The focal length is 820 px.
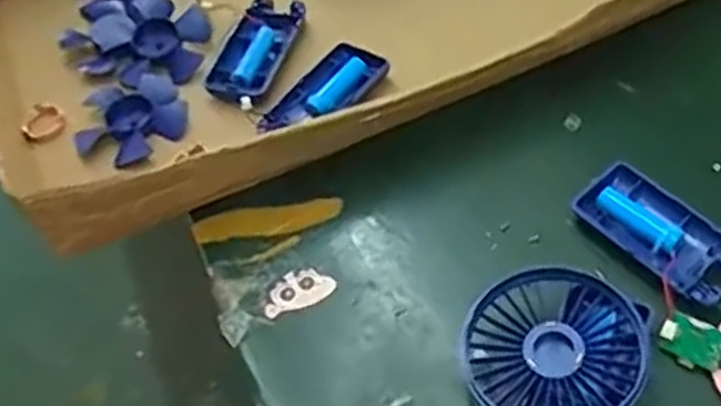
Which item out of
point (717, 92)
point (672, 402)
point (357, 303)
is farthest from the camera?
point (717, 92)

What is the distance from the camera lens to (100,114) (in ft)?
1.79

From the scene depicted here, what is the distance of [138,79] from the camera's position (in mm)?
561

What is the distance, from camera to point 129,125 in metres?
0.53

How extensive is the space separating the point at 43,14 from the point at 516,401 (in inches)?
18.92

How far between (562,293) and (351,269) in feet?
0.39

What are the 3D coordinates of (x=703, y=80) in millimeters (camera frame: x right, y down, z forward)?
(221, -79, 508)

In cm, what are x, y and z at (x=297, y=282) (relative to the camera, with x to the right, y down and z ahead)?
(-3.4, 4.4, 46.4)

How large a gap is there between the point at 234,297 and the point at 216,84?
15.0cm

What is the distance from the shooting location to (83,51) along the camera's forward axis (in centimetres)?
57.1

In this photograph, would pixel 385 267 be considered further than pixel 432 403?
Yes

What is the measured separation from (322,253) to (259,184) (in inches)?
2.50

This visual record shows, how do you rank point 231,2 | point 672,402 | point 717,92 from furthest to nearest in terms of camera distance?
point 231,2 > point 717,92 > point 672,402

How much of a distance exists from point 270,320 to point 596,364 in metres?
0.17

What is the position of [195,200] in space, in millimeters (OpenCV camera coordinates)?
(-94, -2, 489)

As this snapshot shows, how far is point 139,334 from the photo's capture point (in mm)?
1265

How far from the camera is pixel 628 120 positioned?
498 mm

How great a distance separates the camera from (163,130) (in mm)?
540

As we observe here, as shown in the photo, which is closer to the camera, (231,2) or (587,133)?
(587,133)

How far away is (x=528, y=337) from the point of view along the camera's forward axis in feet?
1.31

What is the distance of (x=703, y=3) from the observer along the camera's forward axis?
0.55 m

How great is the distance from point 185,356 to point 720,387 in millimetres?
940

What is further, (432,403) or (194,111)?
(194,111)
